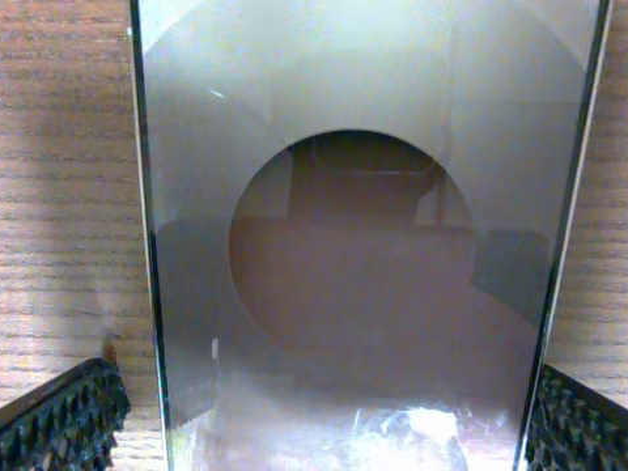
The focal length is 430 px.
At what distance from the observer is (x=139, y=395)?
0.325 ft

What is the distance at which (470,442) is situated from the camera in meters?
0.095

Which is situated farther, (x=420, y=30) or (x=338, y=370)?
(x=338, y=370)

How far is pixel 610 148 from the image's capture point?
0.258 ft

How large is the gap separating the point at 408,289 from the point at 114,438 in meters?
0.079

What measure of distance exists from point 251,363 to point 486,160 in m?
0.063

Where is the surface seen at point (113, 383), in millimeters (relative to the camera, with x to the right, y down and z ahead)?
(-45, 33, 97)

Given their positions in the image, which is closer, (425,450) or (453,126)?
(453,126)

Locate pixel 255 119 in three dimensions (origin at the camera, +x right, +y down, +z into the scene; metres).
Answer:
(-0.010, -0.021, 0.078)

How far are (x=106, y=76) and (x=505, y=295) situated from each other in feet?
0.292

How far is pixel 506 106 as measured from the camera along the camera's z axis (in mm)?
75

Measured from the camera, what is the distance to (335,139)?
3.07 inches

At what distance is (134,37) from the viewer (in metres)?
0.077

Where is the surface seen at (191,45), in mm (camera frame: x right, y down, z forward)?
(-21, -33, 74)

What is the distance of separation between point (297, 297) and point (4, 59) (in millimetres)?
72

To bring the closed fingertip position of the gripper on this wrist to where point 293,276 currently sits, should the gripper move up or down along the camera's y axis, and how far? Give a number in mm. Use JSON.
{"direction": "up", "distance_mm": 26}

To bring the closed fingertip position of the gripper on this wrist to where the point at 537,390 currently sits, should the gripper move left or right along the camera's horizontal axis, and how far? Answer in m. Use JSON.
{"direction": "right", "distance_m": 0.047}

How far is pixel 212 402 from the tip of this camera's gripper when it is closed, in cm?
2.5

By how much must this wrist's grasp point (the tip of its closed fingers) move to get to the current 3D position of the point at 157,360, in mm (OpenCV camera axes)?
(-38, -6, 1)

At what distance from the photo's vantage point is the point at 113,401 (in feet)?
0.318

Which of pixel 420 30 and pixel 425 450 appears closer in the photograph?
pixel 420 30

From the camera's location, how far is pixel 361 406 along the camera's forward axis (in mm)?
94

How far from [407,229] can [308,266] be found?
0.069ft

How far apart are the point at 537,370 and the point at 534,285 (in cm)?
2.0

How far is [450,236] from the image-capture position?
0.270ft
